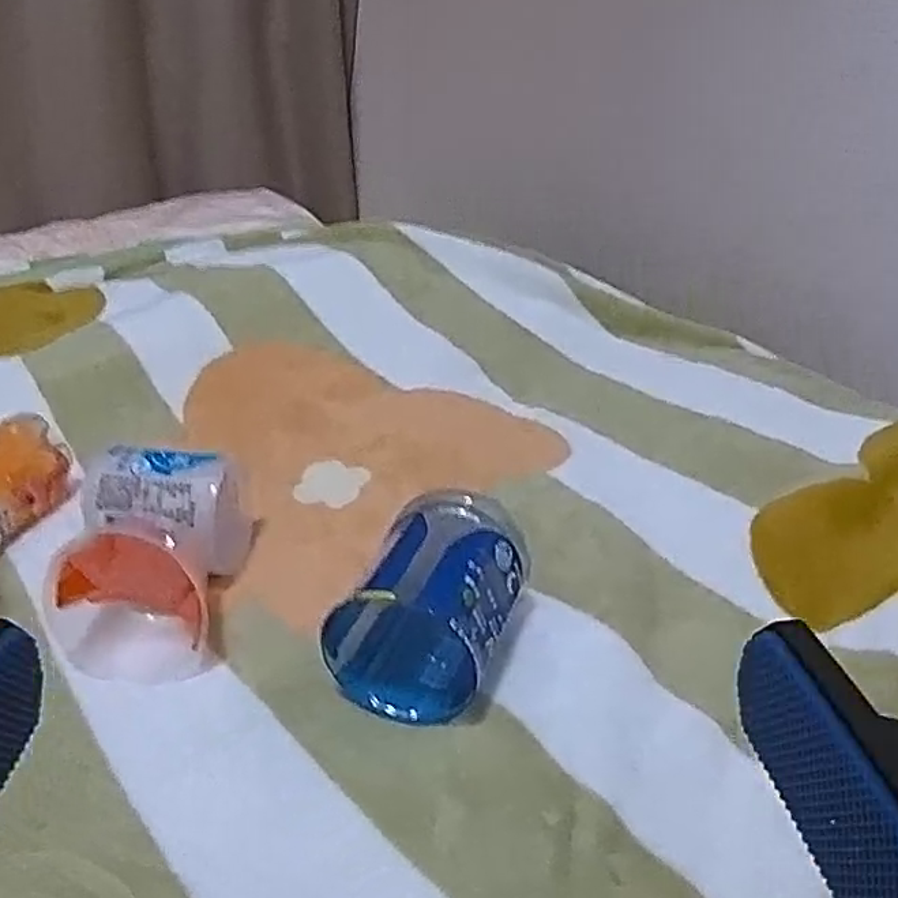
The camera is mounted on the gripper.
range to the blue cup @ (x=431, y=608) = 30.0 centimetres
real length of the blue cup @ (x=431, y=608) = 9.9 centimetres
